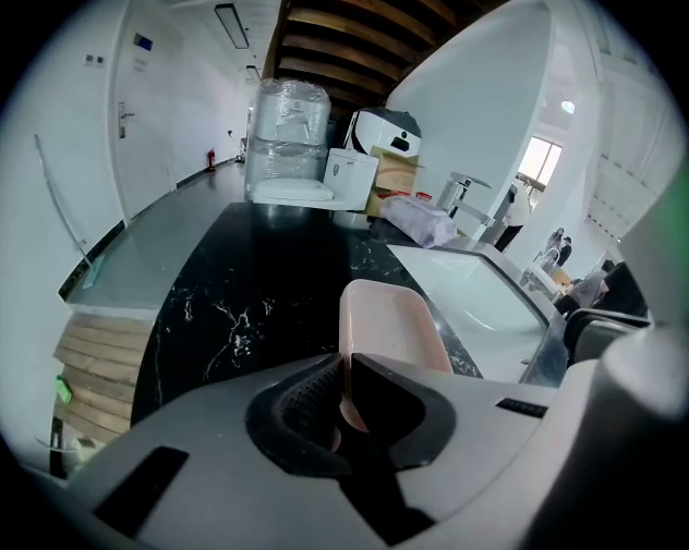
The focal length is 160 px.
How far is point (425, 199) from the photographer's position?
1.071 metres

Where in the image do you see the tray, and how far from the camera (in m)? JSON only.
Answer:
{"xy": [394, 325], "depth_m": 0.144}

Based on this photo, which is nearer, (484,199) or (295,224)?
(295,224)

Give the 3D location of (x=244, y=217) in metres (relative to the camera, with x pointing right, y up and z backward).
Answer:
(-0.165, 0.096, -0.241)

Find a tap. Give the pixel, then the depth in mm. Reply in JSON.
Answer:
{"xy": [462, 195], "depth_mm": 348}

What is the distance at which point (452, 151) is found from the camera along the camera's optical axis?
896mm

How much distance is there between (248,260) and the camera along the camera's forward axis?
0.170 meters

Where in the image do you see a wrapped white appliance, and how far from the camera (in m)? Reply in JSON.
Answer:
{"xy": [287, 145], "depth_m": 0.909}

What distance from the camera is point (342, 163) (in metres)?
0.856

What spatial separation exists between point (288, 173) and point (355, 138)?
58.1 centimetres

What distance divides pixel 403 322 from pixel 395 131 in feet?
4.531

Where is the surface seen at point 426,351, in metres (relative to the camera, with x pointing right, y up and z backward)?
(0.074, -0.069, -0.132)

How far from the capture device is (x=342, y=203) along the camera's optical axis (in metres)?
0.910

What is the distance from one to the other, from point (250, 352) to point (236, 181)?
3135 mm

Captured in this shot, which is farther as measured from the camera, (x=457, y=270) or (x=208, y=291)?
(x=457, y=270)

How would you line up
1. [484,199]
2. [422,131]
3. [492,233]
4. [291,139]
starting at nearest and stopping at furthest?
[484,199] → [291,139] → [422,131] → [492,233]

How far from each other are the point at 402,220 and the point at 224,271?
0.341m

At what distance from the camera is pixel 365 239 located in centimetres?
28.2

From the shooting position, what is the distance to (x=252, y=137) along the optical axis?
2.747 feet

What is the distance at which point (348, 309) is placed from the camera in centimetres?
14.1
